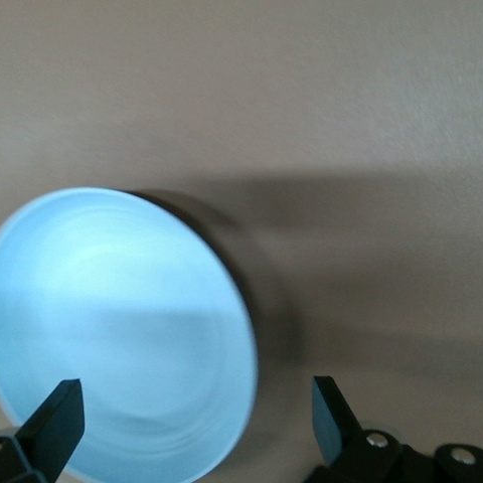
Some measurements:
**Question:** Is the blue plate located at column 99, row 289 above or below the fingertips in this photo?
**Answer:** Above.

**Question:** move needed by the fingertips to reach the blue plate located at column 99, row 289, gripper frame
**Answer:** 7.4 cm left, 1.6 cm up, 10.6 cm forward.

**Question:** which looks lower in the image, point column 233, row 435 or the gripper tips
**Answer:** Point column 233, row 435.

